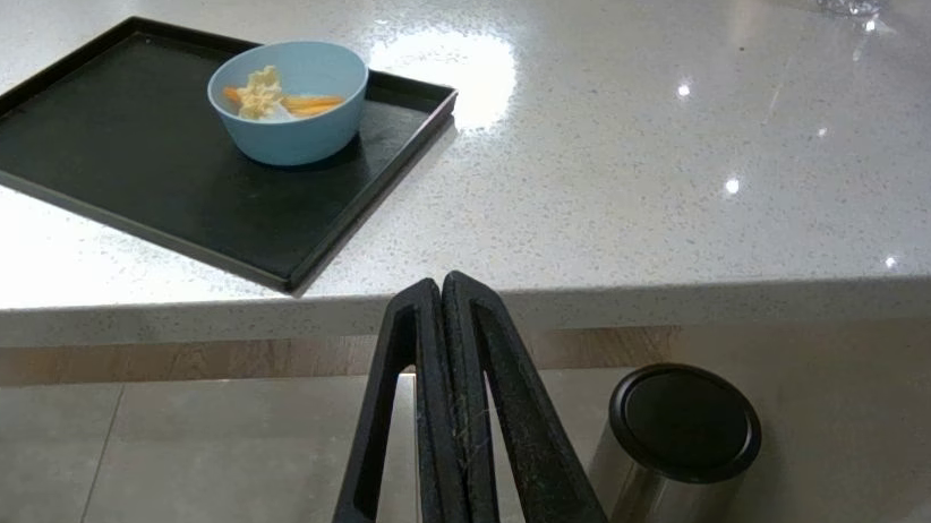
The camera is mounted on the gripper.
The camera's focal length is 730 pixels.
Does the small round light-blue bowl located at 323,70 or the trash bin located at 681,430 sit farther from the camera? The trash bin
